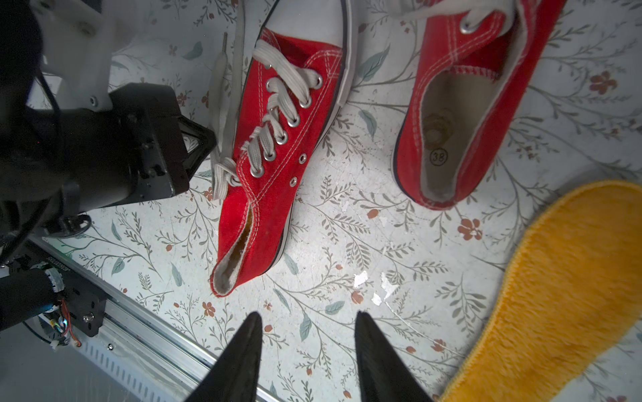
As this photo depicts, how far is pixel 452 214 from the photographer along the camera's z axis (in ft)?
0.63

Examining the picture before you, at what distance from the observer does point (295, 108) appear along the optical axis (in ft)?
0.54

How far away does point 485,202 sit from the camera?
0.18m

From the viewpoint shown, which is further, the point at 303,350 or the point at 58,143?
the point at 303,350

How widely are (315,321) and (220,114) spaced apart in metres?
0.23

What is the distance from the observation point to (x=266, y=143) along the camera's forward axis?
16.4 centimetres

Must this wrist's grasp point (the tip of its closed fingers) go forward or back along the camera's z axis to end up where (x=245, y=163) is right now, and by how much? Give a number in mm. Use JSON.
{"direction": "forward", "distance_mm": 65}

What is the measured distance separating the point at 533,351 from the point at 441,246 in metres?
0.09

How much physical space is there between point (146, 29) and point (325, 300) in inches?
13.55

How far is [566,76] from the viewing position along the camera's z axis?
163mm

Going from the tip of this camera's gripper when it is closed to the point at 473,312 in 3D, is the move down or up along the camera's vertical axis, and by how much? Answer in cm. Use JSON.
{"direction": "down", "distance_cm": 4.3}

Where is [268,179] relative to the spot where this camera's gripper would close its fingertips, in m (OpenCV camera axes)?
(-0.032, -0.063, 0.070)

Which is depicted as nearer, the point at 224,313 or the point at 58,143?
the point at 58,143

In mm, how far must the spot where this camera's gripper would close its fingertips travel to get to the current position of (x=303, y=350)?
183

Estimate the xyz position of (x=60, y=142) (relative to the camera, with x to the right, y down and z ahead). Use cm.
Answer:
(-12.7, -2.6, 11.3)

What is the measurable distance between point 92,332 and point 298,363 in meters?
0.31

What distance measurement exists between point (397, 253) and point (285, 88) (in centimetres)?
16.4

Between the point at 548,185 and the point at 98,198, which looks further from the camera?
the point at 548,185

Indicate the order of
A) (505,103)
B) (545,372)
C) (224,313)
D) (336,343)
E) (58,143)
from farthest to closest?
1. (224,313)
2. (336,343)
3. (545,372)
4. (505,103)
5. (58,143)

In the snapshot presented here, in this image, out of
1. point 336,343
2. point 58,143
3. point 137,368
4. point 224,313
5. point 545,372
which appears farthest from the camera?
point 137,368

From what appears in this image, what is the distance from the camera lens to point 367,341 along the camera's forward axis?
7.7 cm

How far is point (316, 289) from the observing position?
0.23 m

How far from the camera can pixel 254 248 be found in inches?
7.06

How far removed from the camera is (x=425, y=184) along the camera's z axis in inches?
5.24

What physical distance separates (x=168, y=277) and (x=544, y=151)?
1.308 feet

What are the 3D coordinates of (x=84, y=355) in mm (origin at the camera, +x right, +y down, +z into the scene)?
(-351, 228, 348)

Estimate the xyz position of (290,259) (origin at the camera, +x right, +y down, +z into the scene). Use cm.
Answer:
(-2.2, 6.1, 23.8)
